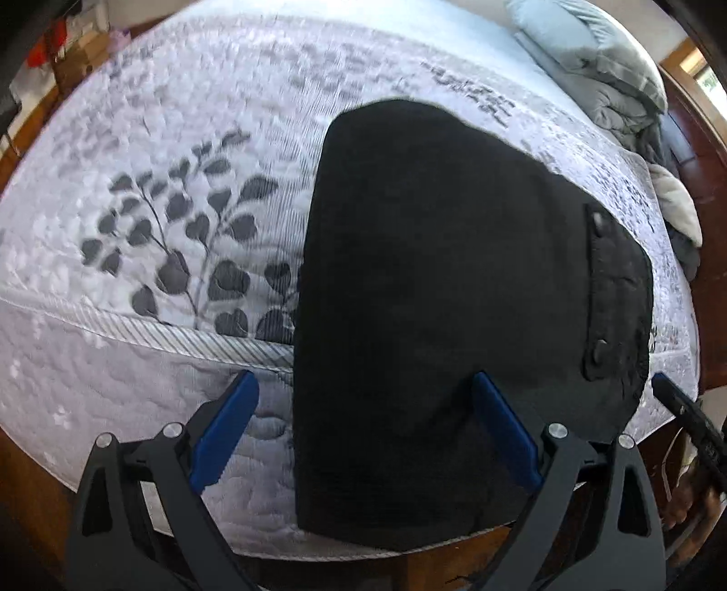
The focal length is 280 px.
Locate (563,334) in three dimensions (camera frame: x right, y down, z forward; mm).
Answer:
(110, 19, 126)

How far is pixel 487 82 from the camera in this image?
37.4 centimetres

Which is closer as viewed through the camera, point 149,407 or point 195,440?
point 195,440

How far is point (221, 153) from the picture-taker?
16.9 centimetres

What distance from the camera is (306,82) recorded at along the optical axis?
0.231 meters

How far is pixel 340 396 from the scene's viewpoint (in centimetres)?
11.1

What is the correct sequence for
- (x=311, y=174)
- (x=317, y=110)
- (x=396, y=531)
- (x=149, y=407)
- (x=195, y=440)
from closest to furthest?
1. (x=195, y=440)
2. (x=396, y=531)
3. (x=149, y=407)
4. (x=311, y=174)
5. (x=317, y=110)

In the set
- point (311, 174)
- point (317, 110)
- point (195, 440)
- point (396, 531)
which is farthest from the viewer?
point (317, 110)

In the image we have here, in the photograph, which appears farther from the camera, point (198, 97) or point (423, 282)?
point (198, 97)

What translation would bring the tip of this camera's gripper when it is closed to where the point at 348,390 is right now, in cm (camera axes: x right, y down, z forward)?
(-0.6, 0.2, -2.0)

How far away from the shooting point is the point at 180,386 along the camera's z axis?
0.128m

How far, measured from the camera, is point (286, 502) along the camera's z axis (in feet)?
0.409

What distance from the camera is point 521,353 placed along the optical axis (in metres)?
0.114

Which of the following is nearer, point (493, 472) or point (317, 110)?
point (493, 472)

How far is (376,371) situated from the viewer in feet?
0.365

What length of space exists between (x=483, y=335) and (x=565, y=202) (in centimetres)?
11.3

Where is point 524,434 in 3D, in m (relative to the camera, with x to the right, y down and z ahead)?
(0.047, 0.040, 0.066)

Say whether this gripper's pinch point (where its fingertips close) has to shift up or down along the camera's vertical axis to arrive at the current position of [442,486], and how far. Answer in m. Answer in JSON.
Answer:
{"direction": "down", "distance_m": 0.048}

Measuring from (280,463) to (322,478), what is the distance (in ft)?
0.136

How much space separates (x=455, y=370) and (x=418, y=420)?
0.025 m

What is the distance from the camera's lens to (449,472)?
10.2 centimetres

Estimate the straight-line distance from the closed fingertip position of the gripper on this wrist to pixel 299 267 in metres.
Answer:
0.074

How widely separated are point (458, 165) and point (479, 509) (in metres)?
0.179

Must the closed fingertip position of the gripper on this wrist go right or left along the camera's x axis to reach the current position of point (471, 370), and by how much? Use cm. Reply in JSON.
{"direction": "right", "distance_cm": 4.5}

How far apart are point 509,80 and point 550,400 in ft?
2.196

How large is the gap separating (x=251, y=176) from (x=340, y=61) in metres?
0.251

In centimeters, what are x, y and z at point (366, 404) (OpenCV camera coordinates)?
(0.1, 4.3, 10.9)
